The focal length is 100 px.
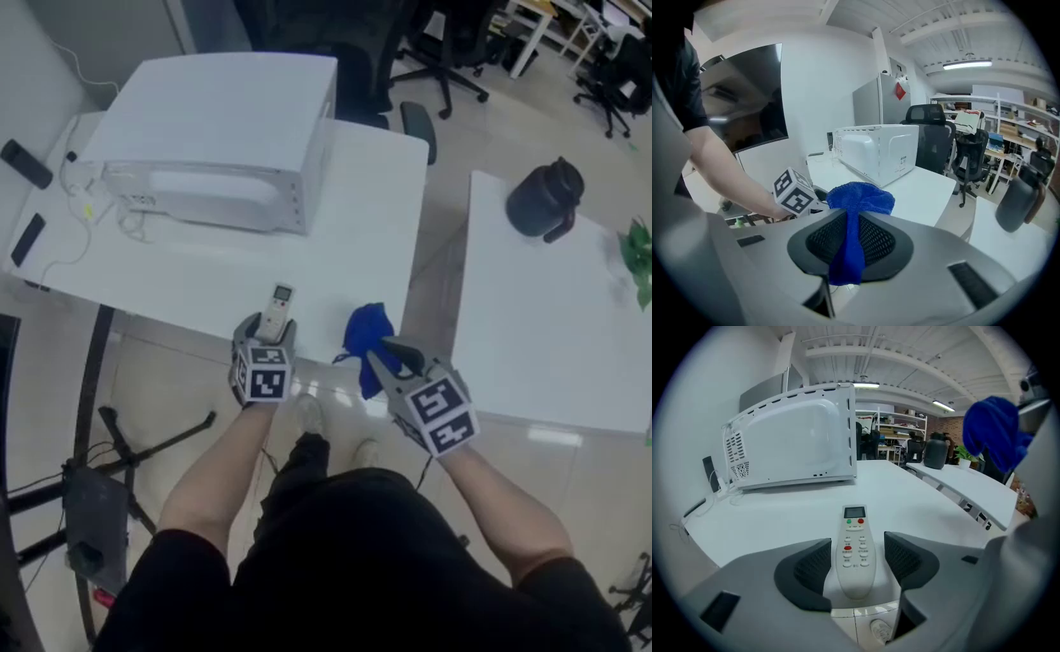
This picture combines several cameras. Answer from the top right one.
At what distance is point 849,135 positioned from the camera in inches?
19.44

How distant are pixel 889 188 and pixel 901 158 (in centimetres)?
14.8

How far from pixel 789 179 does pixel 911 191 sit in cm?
42.6

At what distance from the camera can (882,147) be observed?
1.091 feet

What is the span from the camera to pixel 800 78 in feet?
2.650

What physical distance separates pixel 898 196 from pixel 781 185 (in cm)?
37.9

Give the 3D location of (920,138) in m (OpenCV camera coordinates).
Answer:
(0.614, -0.219, 0.780)

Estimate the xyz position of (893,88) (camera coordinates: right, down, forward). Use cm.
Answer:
(39.3, -72.7, 79.0)

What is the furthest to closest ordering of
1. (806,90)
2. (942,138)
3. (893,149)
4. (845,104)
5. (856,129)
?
(845,104) → (806,90) → (942,138) → (856,129) → (893,149)

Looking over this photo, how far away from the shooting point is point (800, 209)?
0.178 m

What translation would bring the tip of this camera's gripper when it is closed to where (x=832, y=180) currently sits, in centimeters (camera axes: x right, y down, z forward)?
(-10.7, 5.0, 39.9)

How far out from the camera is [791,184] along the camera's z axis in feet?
0.536

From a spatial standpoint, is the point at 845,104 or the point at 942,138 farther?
the point at 845,104

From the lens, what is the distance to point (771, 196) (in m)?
0.180

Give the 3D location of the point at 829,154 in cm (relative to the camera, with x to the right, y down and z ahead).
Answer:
(-27.4, -8.3, 103.1)

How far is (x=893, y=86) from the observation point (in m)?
0.783

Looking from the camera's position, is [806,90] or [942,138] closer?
[942,138]

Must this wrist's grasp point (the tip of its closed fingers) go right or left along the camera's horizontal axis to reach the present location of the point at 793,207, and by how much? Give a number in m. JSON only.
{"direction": "left", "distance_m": 0.119}

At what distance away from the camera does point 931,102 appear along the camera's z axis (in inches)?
84.99

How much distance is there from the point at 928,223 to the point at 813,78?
1517 millimetres

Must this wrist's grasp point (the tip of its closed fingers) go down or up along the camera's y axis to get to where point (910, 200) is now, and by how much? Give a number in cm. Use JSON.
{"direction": "down", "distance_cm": 9.3}

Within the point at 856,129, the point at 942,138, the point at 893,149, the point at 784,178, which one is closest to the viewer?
the point at 784,178

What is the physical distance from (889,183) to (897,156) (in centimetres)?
13.4

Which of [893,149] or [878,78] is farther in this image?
[878,78]

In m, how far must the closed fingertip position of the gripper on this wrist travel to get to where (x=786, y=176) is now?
0.159

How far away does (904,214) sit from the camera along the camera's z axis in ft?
0.864

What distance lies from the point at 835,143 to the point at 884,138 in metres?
0.449
